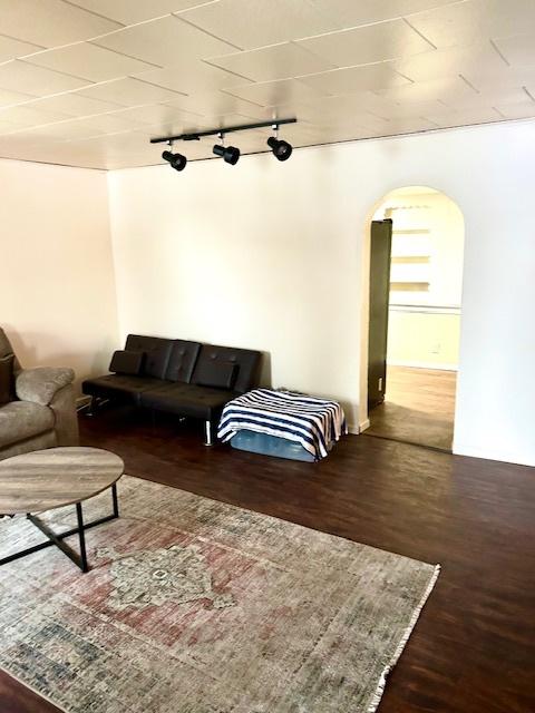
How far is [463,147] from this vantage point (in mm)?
3615

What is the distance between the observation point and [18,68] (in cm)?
226

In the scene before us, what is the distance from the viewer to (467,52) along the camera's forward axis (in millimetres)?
2125

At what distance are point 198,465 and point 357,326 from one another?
170cm

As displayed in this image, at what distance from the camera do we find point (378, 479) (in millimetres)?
3633

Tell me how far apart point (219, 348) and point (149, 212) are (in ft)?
5.28

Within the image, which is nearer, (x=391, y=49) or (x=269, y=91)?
(x=391, y=49)

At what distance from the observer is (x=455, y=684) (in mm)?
1925

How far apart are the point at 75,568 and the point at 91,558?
101mm

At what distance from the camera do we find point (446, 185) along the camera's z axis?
3736mm

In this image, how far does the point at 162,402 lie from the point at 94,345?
1510 millimetres

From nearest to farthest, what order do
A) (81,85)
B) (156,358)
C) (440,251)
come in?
1. (81,85)
2. (156,358)
3. (440,251)

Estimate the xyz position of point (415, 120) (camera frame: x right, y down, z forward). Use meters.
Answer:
(0.96, -1.53, 3.37)

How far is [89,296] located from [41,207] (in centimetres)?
100

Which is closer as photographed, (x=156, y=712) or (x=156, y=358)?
(x=156, y=712)

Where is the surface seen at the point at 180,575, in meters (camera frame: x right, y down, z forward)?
(-0.43, 1.08, 2.57)

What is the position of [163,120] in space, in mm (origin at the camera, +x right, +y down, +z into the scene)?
(-662, -1498, 3301)

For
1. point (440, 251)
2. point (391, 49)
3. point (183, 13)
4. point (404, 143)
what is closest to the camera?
point (183, 13)

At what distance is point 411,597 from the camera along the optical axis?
239 cm

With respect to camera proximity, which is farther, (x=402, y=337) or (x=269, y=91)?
(x=402, y=337)

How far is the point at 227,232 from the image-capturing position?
15.9 ft

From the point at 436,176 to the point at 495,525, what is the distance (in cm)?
241

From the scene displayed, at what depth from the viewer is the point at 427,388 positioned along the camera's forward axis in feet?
19.4
